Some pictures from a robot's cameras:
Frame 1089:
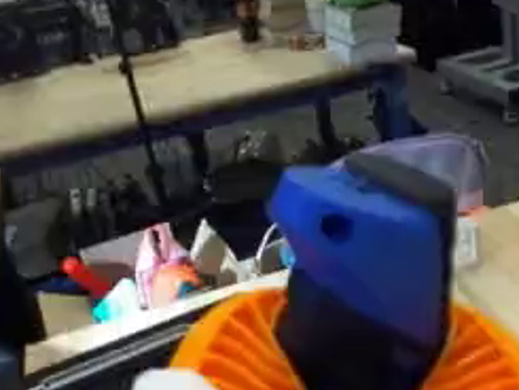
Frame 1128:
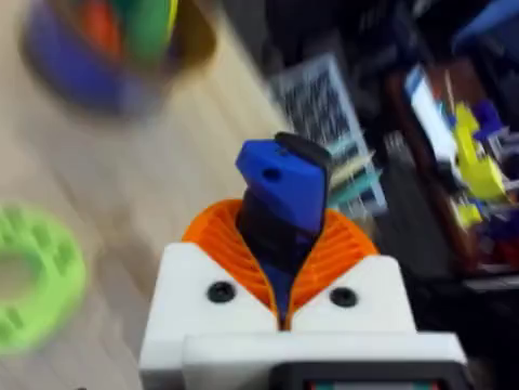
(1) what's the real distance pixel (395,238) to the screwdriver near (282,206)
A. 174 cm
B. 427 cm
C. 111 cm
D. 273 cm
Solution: D
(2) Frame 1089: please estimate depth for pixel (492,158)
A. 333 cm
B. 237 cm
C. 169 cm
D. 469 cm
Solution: A
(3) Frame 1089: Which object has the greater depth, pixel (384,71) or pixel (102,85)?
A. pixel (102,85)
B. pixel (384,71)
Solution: A
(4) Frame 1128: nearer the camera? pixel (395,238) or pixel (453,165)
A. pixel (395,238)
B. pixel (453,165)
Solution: B
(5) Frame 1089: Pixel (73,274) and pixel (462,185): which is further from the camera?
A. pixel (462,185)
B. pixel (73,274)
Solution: B
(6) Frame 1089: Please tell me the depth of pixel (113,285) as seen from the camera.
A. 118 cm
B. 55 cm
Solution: A
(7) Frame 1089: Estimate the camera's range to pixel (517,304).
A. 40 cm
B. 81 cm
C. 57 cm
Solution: B
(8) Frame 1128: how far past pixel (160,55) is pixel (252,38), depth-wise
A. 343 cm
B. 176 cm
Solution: B
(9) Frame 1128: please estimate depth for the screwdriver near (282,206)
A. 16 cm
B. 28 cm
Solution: A
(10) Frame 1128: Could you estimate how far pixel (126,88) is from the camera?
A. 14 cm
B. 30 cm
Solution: B
